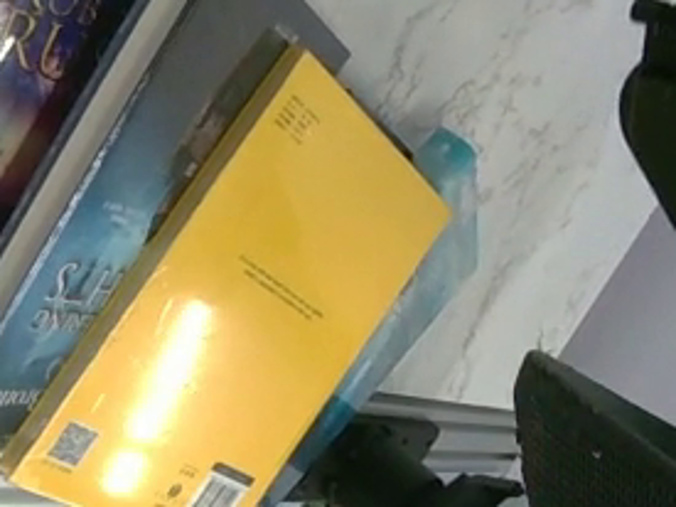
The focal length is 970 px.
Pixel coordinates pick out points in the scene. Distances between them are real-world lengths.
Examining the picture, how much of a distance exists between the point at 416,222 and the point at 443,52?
11.7 centimetres

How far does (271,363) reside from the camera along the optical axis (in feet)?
1.506

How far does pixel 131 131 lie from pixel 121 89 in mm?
16

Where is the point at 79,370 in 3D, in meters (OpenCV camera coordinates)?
(-0.106, 0.048, 0.387)

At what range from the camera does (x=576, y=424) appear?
0.122 meters

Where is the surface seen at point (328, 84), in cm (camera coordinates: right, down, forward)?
(-0.5, -7.3, 41.7)

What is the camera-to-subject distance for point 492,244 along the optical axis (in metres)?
0.715

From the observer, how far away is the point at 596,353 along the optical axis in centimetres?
94.2

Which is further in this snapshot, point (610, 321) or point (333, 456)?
point (610, 321)

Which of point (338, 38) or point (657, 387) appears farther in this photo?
point (657, 387)

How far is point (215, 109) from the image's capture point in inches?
15.18

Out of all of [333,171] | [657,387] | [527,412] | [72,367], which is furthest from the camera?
[657,387]

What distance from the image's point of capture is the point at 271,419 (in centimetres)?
47.4

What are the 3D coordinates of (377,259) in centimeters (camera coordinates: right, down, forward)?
(1.8, 0.3, 48.3)

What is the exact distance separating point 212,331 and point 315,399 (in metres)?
0.090

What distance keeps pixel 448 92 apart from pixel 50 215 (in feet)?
0.986

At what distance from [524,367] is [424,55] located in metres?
0.417

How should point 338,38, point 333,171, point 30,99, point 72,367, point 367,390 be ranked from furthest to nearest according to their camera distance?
point 367,390 → point 338,38 → point 333,171 → point 72,367 → point 30,99

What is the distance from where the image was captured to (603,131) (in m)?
0.748

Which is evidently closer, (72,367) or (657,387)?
(72,367)

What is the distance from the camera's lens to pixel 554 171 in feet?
2.375

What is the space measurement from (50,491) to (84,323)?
0.243 ft

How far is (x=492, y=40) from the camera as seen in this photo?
0.581 meters
